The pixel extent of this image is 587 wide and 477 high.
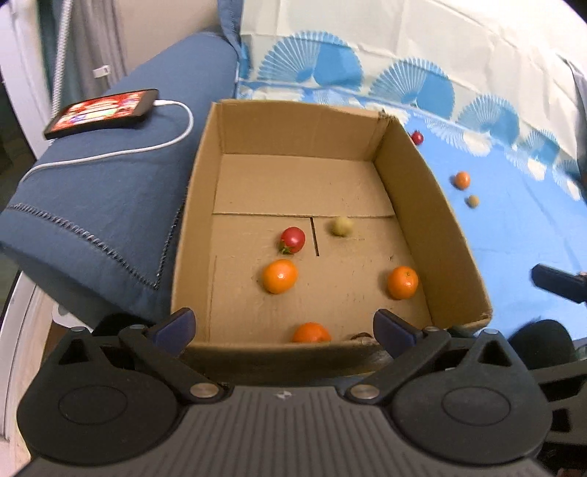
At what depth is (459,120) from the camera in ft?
2.138

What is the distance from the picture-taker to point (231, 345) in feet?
0.540

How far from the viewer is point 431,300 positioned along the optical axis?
0.302 m

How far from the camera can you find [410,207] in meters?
0.356

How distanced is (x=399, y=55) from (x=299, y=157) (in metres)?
0.459

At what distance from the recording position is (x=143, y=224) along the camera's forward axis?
256 millimetres

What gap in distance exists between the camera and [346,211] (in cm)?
38.9

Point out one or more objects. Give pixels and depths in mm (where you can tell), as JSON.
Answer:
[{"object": "dark blue cushion", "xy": [110, 198], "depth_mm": 220}, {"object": "phone", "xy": [103, 112], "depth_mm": 251}, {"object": "white cable", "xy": [147, 148]}, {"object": "red tomato", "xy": [292, 239], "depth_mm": 327}, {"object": "light blue cloth", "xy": [514, 235], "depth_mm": 438}, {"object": "pale yellow fruit", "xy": [342, 226], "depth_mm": 357}]

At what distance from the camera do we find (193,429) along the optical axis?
45 mm

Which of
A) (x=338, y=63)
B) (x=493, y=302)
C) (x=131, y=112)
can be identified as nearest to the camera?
(x=131, y=112)

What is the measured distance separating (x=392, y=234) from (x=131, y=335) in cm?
35.9

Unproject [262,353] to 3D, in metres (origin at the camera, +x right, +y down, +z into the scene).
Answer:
(-0.016, 0.073, 0.172)

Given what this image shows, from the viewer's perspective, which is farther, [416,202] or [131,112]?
[416,202]

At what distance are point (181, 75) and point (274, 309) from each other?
1.325 feet

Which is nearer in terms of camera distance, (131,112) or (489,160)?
(131,112)

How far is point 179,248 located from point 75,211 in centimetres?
11.2

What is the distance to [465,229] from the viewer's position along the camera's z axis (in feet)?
1.416

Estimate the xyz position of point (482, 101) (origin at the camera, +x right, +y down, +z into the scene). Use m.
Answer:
(0.604, -0.441, 0.588)
